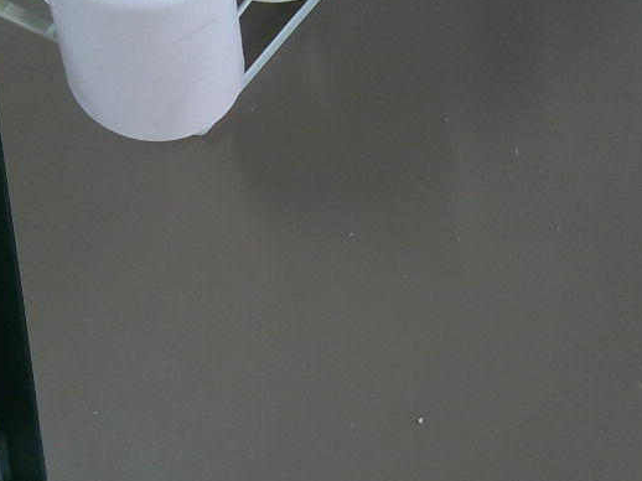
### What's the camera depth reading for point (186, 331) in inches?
13.4 inches.

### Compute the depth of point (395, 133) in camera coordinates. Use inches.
12.5 inches.

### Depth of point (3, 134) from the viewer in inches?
13.2 inches.

